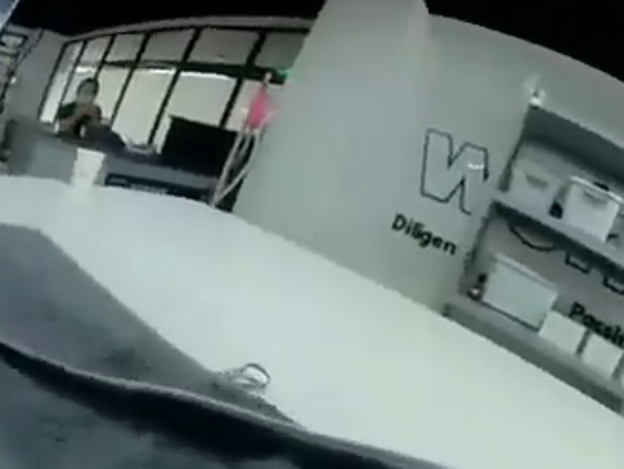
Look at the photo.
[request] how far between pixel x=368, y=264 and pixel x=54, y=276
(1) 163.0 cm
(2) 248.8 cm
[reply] (2)
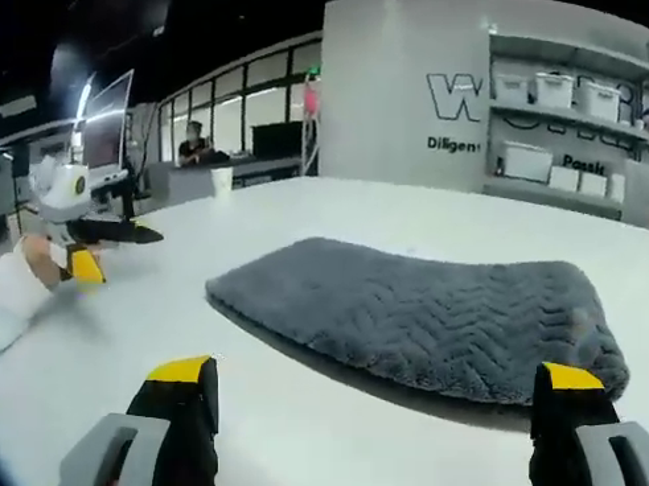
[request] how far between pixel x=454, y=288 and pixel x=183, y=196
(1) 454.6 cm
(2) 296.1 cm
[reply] (2)
